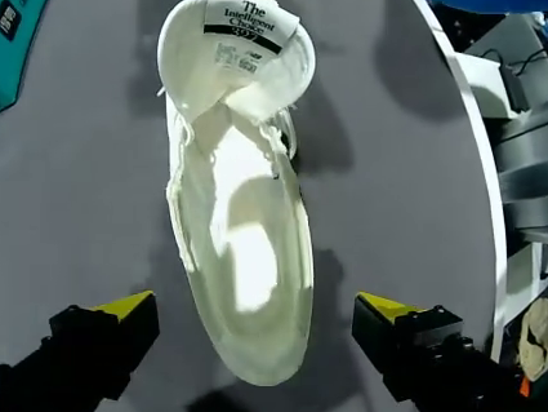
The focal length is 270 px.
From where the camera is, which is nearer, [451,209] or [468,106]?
[451,209]

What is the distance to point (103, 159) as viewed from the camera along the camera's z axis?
0.233 m

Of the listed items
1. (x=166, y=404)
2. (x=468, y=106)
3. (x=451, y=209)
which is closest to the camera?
(x=166, y=404)

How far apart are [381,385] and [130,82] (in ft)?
1.446

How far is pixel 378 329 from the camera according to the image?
0.084 metres

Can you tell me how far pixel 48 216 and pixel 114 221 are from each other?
89 mm

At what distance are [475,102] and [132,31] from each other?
48.8 centimetres

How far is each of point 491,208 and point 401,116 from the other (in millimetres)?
192

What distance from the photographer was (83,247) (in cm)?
22.3

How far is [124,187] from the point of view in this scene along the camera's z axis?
9.22 inches

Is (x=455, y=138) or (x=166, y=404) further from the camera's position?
(x=455, y=138)

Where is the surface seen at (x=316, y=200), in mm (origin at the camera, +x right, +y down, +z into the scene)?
(40, -5, 257)

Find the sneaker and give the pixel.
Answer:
(240, 215)

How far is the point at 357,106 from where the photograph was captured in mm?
273

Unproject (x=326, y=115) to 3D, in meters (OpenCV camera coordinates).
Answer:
(0.055, -0.093, 0.267)

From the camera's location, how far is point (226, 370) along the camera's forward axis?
0.758ft

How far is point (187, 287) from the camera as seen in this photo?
0.769ft

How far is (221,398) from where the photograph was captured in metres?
0.227
